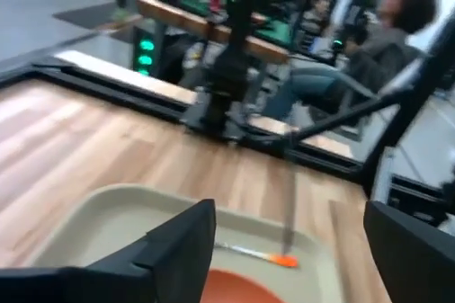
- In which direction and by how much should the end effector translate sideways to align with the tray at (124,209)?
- Left by 21.3 centimetres.
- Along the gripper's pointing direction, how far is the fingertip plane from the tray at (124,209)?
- 25.6 centimetres.
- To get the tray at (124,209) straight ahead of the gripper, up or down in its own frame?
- Down.
